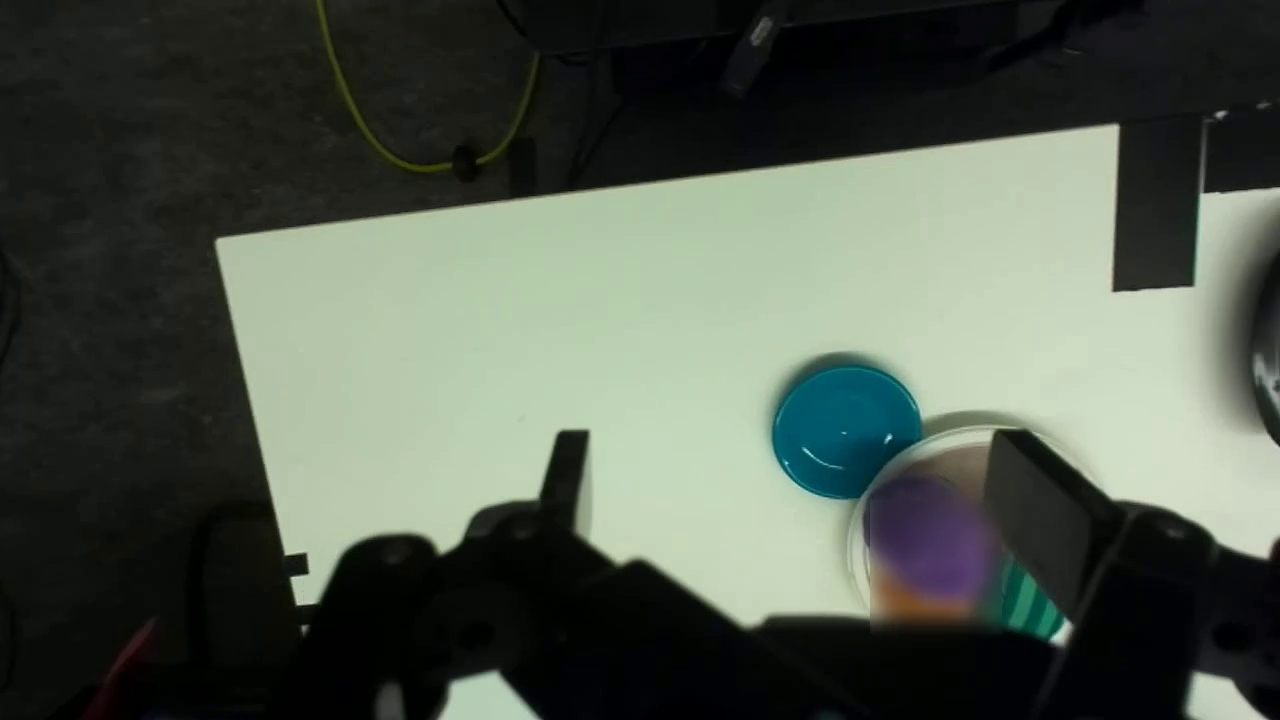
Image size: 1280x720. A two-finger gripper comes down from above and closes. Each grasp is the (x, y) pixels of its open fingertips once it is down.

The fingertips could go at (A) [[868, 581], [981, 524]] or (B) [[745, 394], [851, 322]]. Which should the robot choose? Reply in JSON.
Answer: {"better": "A", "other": "misses"}

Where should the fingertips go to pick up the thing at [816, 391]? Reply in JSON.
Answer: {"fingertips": [[863, 580], [983, 515]]}

